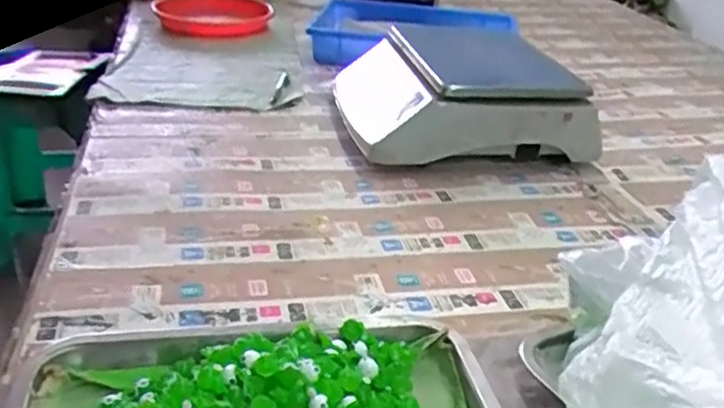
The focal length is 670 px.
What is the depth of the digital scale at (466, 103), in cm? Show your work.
Edge pixels: (332, 90), (593, 90)
Real size ≈ 35.4 cm
Apparent size = 593 - 332 = 261 px
Depth = focal length * real size / apparent size = 670 * 35.4 / 261 = 90.9 cm
